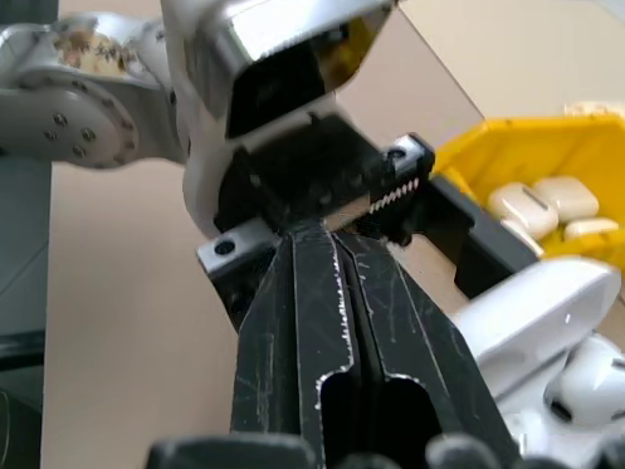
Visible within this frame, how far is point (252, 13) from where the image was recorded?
0.317ft

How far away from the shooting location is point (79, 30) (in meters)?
0.189

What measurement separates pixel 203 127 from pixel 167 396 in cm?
16.1

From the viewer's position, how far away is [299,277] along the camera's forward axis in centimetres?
7.1

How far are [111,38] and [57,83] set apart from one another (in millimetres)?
27

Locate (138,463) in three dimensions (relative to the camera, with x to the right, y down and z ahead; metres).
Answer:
(-0.080, 0.105, 0.230)

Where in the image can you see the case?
(545, 306)

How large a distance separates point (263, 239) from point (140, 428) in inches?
5.92

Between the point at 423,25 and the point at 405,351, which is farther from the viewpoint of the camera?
the point at 423,25

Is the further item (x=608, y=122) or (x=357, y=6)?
(x=608, y=122)

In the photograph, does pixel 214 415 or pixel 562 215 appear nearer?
pixel 214 415

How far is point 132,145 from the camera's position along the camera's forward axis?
0.681 feet

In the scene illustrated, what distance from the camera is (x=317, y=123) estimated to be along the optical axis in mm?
163

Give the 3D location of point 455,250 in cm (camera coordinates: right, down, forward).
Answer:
(4.9, 0.5, 17.3)

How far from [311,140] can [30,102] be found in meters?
0.117

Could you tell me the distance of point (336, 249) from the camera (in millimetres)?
78

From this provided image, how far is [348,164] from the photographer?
0.152 meters

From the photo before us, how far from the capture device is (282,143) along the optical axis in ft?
0.518
